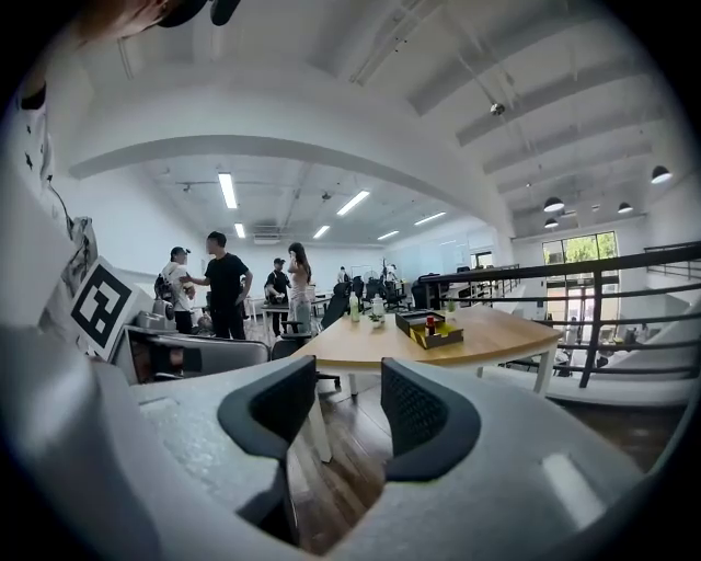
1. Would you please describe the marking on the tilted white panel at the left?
It has a bold, blocky black-and-white square pattern, like a printed visual marker.
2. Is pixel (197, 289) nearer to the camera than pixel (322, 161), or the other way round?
pixel (322, 161)
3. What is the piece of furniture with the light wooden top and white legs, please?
A table
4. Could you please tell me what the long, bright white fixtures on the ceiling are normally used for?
Lighting the room
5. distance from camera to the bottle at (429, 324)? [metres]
0.68
